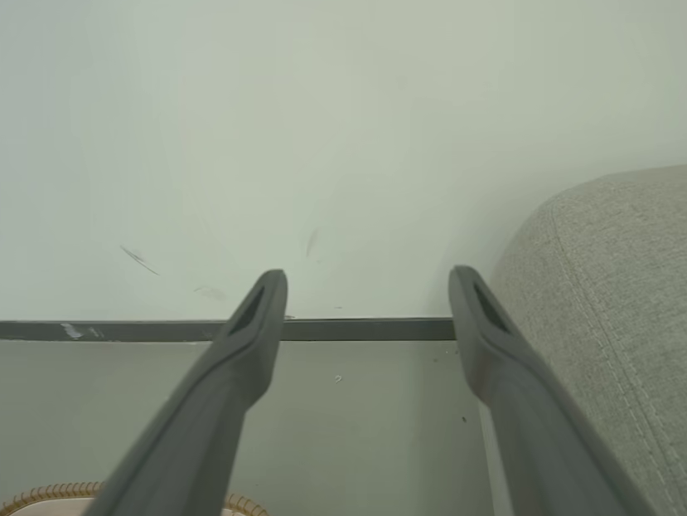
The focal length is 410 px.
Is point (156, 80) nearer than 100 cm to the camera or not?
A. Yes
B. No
A
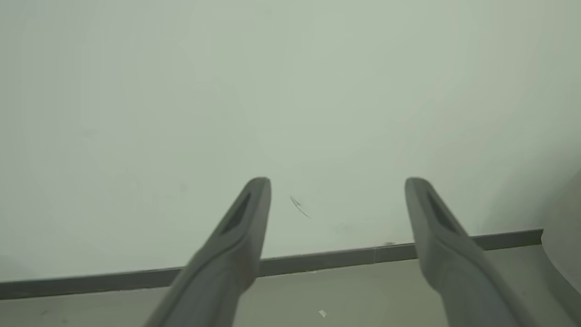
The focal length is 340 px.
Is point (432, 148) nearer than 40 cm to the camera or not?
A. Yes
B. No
B
